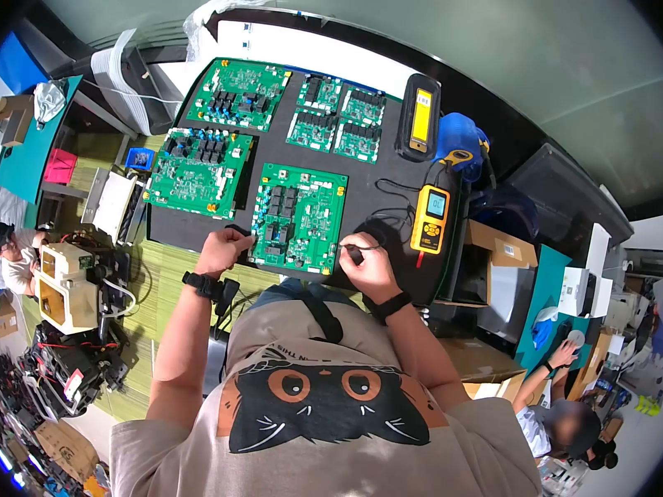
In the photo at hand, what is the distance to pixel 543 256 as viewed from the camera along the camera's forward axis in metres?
0.735

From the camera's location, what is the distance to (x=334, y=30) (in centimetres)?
60.4

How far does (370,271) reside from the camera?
413 millimetres

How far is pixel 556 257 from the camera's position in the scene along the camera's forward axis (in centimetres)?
74.7

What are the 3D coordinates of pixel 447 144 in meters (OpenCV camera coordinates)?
(0.248, -0.223, 0.472)

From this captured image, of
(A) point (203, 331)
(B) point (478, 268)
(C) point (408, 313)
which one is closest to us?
(A) point (203, 331)

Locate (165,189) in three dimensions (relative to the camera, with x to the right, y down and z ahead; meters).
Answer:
(-0.329, -0.117, 0.417)

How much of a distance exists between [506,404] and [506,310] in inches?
37.32

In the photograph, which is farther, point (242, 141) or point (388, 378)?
point (242, 141)

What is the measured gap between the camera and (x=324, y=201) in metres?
0.504

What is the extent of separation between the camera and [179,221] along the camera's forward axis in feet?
1.517

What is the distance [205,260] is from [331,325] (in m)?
0.234

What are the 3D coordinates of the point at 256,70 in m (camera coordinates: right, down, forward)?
(-0.175, -0.414, 0.466)

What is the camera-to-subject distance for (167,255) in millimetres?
1231

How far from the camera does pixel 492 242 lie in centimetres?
64.4

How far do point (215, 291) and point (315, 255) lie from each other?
0.206 m

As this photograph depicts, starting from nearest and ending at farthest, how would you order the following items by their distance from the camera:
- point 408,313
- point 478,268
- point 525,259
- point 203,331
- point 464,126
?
1. point 203,331
2. point 408,313
3. point 464,126
4. point 525,259
5. point 478,268

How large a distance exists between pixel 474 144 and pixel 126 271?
169.4 cm

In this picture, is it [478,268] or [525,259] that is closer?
[525,259]

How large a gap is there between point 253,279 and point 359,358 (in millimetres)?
1121

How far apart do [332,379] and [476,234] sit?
60.3 centimetres

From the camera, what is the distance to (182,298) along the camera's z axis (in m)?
0.346
